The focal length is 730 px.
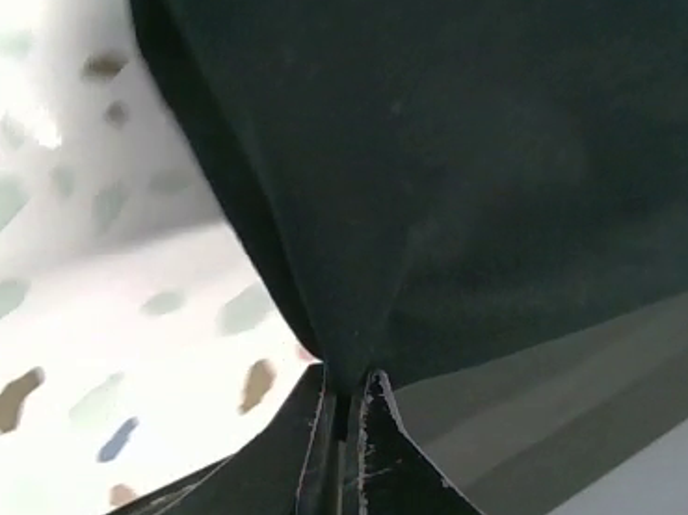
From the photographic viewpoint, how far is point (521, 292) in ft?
0.670

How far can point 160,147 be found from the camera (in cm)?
19.7

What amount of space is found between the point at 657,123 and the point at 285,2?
126 millimetres

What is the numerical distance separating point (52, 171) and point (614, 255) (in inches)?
6.31

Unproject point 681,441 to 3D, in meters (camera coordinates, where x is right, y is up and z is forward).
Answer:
(0.195, -0.106, 0.405)

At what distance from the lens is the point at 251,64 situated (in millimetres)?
188

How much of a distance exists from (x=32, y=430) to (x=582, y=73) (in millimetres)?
194

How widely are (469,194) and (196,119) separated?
0.255 ft

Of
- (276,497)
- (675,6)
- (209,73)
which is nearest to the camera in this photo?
(276,497)

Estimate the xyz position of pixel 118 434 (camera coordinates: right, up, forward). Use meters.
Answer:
(-0.066, -0.052, 0.217)

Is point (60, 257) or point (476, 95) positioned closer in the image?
point (60, 257)

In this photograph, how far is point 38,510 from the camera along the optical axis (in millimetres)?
210

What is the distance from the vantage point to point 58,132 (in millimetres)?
182

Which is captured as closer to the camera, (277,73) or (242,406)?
(277,73)

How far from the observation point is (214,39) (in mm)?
185

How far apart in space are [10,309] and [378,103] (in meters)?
0.110

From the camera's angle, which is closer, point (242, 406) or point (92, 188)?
point (92, 188)

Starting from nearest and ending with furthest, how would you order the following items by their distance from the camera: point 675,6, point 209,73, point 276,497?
point 276,497
point 209,73
point 675,6

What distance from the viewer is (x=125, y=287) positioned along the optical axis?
0.669 ft

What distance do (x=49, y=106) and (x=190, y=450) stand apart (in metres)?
0.113

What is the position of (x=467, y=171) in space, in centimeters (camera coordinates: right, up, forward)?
(3.6, 2.5, 20.7)

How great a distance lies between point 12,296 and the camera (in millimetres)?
188

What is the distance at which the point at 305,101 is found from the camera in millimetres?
192
